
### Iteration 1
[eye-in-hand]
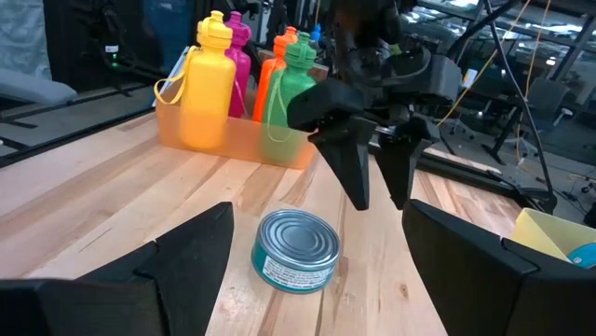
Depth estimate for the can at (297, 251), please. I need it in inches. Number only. 11.2
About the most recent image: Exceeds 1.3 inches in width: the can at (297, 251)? yep

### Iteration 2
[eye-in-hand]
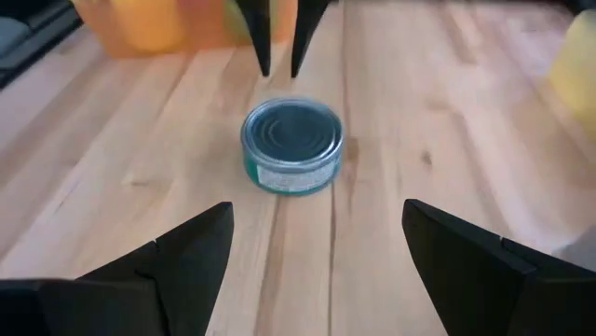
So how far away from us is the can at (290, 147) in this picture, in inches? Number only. 9.3
